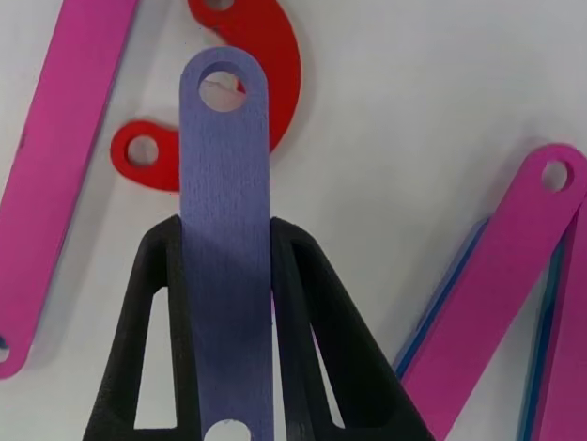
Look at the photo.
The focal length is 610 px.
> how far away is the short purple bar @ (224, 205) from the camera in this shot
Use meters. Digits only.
0.123
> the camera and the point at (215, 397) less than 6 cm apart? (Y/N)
N
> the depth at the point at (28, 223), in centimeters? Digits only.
16.2
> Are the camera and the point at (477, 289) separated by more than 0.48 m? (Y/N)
N
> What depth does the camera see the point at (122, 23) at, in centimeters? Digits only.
16.8
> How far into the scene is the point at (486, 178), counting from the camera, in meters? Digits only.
0.206
